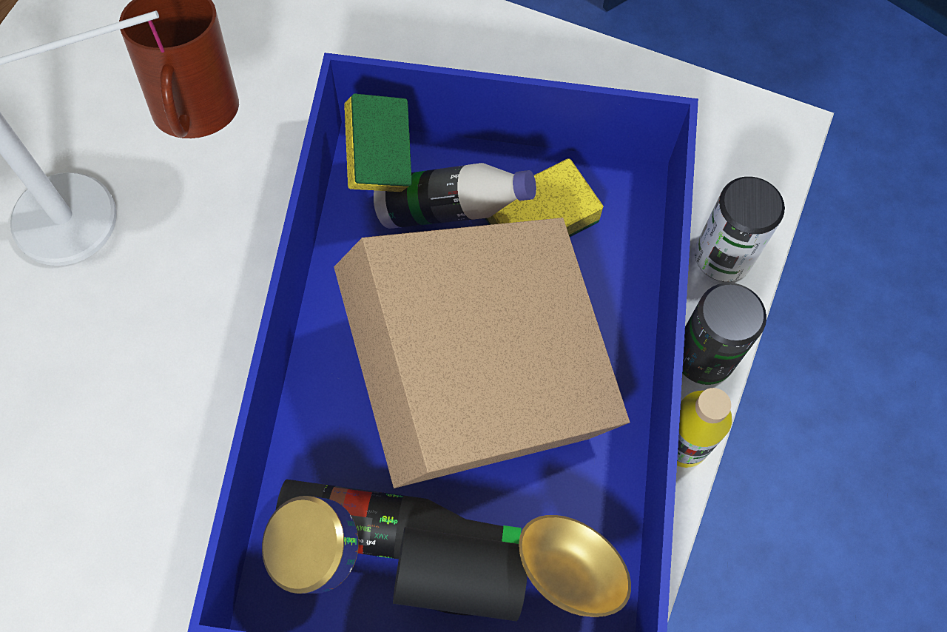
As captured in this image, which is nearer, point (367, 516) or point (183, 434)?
point (367, 516)

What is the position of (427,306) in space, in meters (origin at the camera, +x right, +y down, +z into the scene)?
(-0.042, -0.009, 0.910)

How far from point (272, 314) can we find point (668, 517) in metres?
0.413

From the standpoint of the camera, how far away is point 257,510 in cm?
100.2

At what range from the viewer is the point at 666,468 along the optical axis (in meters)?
0.913

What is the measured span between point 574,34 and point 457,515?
61.9 cm

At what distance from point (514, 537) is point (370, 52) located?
24.31 inches

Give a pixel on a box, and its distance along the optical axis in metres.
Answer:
[476,345], 0.922 metres

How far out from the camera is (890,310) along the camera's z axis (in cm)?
178.0

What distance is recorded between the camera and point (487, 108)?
1115 mm

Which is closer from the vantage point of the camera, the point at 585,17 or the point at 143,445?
the point at 143,445

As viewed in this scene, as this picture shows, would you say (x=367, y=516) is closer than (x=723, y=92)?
Yes

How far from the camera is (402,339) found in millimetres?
887

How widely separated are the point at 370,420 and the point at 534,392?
7.78 inches

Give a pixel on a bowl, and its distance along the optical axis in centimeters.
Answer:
[574,566], 91.3 centimeters

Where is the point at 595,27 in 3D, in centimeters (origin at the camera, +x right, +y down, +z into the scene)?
(24.4, -57.7, 200.9)

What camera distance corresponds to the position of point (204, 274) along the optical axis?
43.47 inches

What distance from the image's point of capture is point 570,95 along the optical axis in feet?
3.521

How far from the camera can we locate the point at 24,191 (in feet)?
3.741
